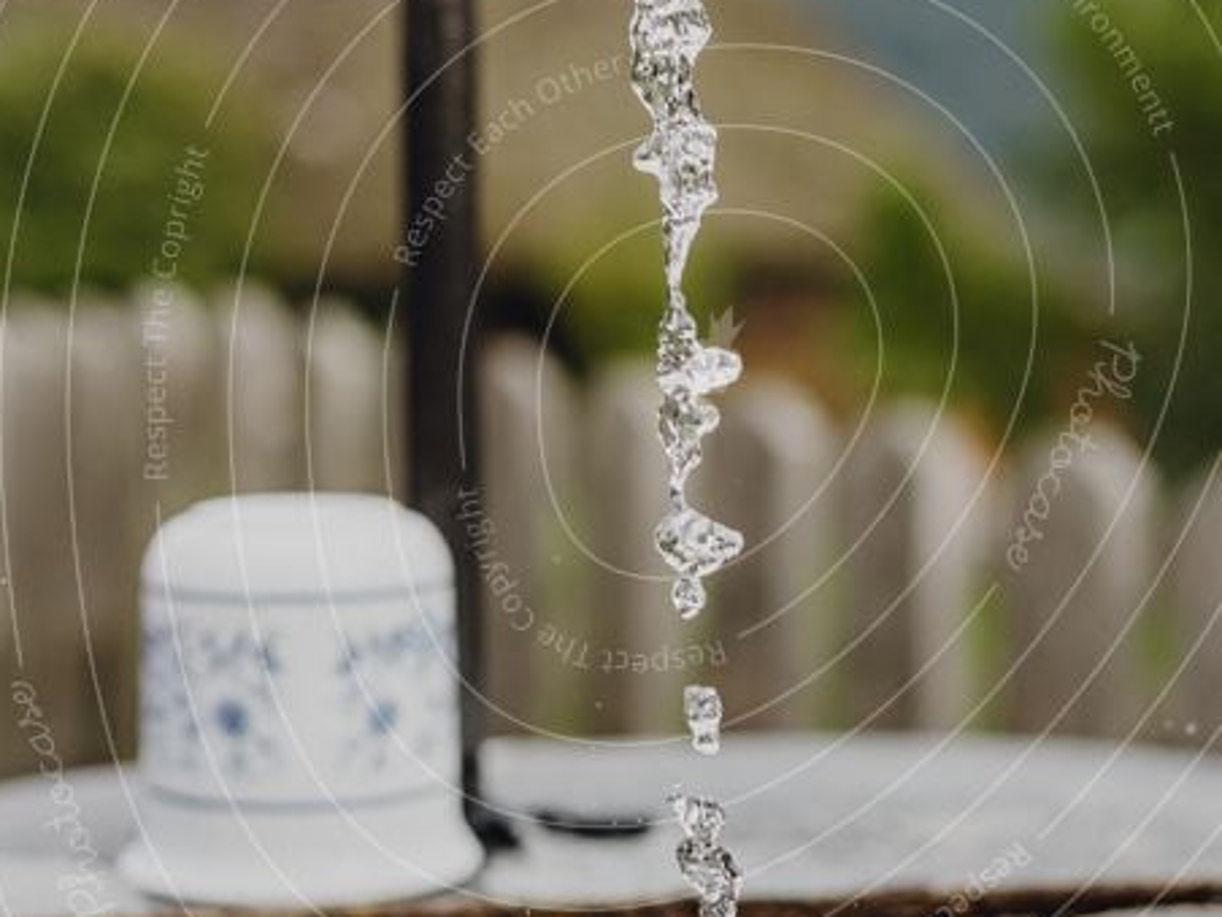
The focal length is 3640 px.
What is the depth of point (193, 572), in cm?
85.0
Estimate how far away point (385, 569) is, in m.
0.850
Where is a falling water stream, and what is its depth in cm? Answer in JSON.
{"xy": [688, 369], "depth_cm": 80.9}
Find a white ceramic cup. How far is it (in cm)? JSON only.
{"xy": [298, 704], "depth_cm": 84.4}
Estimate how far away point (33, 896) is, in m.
0.826
